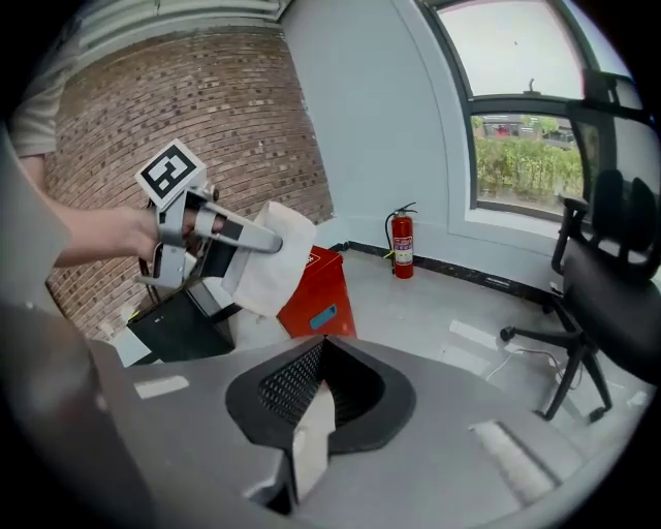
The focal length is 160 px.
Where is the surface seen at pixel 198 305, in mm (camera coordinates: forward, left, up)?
(650, 660, -240)

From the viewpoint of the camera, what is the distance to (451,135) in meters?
0.53

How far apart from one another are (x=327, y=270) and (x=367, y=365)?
10.67 inches

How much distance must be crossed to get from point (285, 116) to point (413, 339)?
1791 mm

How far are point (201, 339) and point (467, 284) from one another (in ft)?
5.20

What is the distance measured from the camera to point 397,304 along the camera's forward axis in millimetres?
840

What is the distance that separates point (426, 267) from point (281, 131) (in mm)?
1552

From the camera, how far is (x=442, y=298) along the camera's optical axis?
767 millimetres

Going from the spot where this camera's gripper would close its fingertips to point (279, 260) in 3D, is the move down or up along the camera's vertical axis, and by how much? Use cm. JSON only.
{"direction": "up", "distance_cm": 5.0}

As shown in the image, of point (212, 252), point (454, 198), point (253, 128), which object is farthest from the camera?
point (253, 128)

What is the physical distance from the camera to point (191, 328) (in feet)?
2.03

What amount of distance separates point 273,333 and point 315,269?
0.76 meters

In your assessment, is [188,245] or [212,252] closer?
[188,245]

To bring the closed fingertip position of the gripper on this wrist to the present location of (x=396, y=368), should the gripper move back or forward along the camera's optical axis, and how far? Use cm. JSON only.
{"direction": "back", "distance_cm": 4.4}

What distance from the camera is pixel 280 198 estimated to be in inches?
47.54

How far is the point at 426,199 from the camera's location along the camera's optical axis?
828mm

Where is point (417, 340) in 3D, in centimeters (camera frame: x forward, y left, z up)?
(61.3, -41.5, -37.7)

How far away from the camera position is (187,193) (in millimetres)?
122

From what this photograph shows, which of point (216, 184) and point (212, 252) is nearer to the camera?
point (212, 252)

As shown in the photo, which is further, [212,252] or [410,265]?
[410,265]

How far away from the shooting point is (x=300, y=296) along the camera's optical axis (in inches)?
12.61

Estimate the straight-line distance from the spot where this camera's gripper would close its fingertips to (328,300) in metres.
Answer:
0.27

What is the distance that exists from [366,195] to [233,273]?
119.5 centimetres

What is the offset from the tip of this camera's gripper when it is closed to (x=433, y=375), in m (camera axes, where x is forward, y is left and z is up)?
(-0.055, -0.054, 0.001)

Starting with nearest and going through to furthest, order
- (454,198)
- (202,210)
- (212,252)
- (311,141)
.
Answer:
(202,210) → (212,252) → (454,198) → (311,141)

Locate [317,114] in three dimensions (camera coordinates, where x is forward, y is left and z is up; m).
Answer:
(1.079, 0.088, 1.268)

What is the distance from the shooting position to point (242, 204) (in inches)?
41.00
